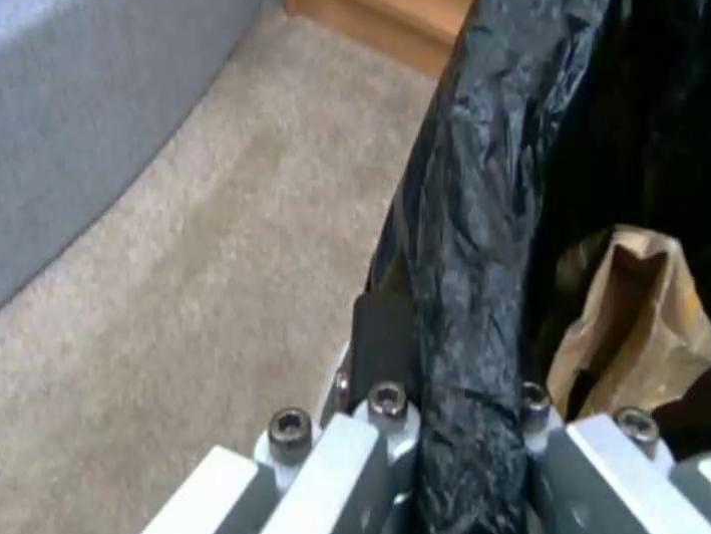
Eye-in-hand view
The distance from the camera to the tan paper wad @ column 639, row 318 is 206 mm.
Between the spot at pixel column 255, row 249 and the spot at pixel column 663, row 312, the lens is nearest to the spot at pixel column 663, row 312.
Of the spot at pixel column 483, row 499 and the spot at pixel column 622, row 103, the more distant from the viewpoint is the spot at pixel column 622, row 103.
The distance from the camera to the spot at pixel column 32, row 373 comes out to 445 mm.
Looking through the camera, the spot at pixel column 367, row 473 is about 82 mm away.
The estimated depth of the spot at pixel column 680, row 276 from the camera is 189 mm.
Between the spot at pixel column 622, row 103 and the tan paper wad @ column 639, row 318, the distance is 78 mm.
